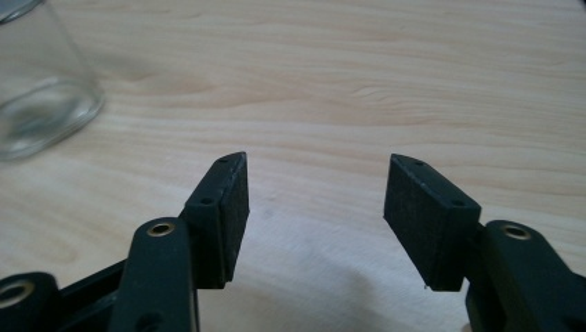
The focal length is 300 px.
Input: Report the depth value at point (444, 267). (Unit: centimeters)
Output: around 7.2 cm
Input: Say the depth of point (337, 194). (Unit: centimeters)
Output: around 14.8 cm
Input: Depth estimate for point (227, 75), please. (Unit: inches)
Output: around 8.4 in
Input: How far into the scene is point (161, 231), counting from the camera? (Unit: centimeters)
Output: around 6.7 cm
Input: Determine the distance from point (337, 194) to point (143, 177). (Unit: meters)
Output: around 0.102 m
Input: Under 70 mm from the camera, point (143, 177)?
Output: no
